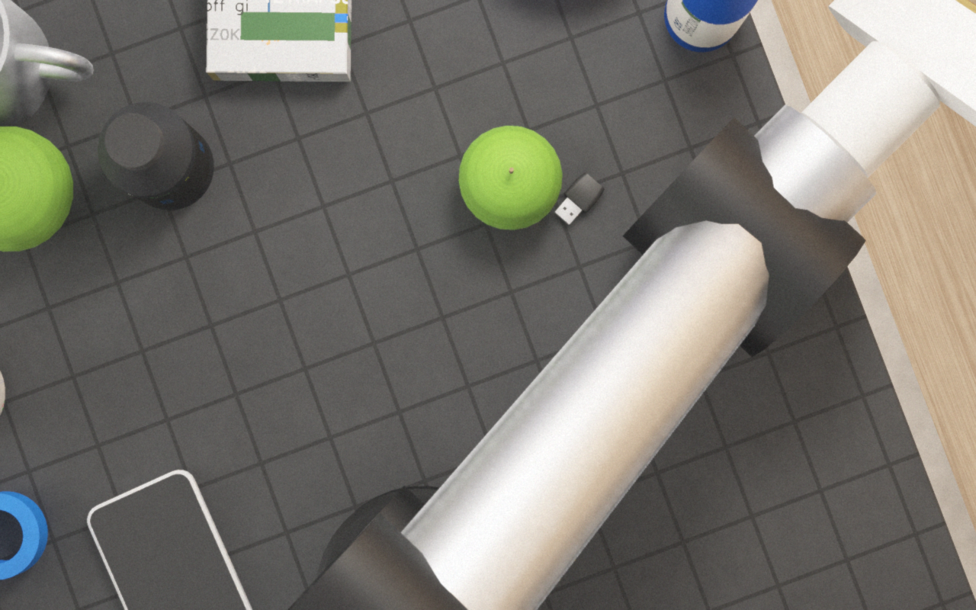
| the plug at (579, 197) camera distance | 100.9 centimeters |
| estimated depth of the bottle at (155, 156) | 91.1 centimeters |
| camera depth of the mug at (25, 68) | 96.6 centimeters |
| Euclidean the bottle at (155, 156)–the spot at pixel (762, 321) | 34.6 centimeters |
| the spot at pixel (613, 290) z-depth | 89.7 centimeters |
